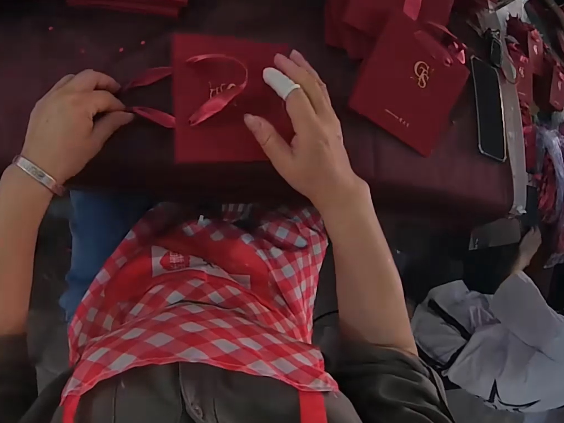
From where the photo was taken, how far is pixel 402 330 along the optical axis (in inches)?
13.45

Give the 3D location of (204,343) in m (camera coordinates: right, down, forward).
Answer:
(-0.052, 0.093, 0.223)

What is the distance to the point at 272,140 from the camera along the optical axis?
0.31 m

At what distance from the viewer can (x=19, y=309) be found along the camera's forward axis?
23.7 cm

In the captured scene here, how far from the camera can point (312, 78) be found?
0.32m

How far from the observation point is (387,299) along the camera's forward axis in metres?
0.34

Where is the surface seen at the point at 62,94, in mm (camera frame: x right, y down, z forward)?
(-187, -111, 245)

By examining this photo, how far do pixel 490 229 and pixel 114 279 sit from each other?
0.92 metres

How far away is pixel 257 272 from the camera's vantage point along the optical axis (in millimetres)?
502

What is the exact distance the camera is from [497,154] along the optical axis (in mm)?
479

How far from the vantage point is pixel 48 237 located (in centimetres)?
104.6

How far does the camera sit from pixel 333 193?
1.059 feet

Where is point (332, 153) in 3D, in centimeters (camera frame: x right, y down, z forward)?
(4.8, -5.3, 31.0)

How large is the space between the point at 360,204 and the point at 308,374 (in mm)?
170
